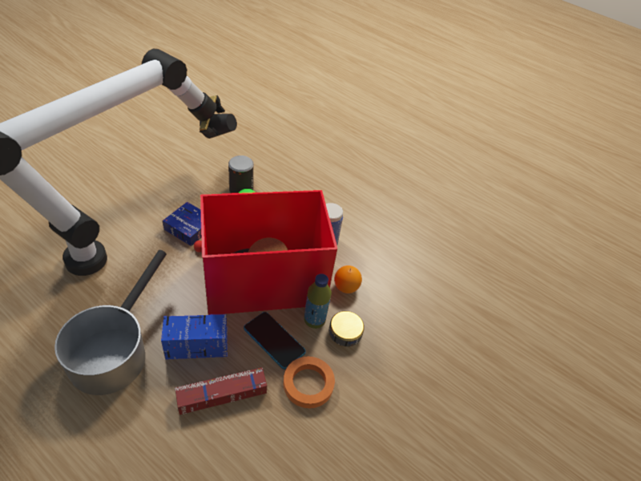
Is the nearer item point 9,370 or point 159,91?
point 9,370

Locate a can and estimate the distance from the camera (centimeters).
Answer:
(240,174), 149.5 centimeters

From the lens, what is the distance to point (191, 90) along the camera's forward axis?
1380mm

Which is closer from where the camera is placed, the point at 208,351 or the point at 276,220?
the point at 208,351

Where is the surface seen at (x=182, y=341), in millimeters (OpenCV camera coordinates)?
(-304, 223, 1133)

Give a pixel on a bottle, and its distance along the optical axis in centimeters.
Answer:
(317, 302), 120.0 centimeters

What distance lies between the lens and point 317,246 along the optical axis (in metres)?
1.375

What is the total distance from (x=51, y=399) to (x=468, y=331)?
3.221 feet

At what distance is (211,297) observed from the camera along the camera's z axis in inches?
48.01

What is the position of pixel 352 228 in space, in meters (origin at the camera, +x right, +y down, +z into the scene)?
(0.094, -0.034, 1.529)

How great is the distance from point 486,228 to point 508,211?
124 mm

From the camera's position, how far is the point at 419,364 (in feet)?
4.074

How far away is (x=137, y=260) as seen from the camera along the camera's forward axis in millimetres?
1363

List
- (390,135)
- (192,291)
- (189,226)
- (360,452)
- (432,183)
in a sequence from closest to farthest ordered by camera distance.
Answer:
(360,452) → (192,291) → (189,226) → (432,183) → (390,135)

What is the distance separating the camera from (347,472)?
105.3 cm

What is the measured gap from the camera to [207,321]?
1165mm

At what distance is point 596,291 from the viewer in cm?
146.3

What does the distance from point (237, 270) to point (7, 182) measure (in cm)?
49.2

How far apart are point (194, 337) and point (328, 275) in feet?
1.120

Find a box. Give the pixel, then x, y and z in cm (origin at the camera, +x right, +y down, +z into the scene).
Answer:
[220, 390], at (-21.4, 32.2, 110.4)
